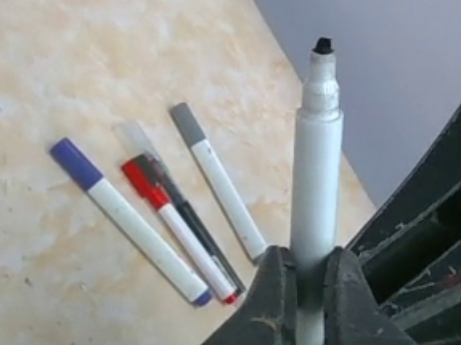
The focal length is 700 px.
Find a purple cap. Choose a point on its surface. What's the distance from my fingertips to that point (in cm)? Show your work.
Where the fingertips would meet: pixel (313, 268), depth: about 14.9 cm
Purple cap: pixel (68, 154), depth: about 38.0 cm
Forward = object depth - fingertip depth = 38.0 - 14.9 = 23.1 cm
Right of the fingertips: about -13.4 cm
Down from the fingertips: about -3.2 cm
Distance = sqrt(forward^2 + right^2 + down^2) = sqrt(23.1^2 + (-13.4)^2 + (-3.2)^2) = 26.9 cm
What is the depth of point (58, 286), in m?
0.343
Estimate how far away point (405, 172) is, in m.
0.681
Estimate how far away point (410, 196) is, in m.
0.178
